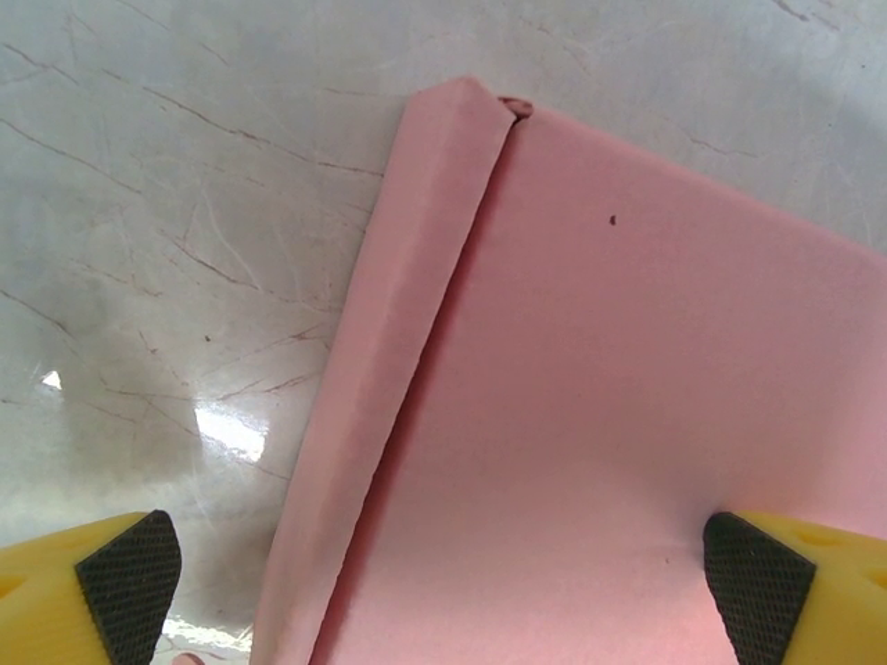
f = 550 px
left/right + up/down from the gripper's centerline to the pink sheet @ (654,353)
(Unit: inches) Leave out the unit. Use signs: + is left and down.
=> (-1.3, -1.2)
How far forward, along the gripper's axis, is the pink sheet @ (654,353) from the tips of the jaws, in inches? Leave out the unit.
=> 0.3
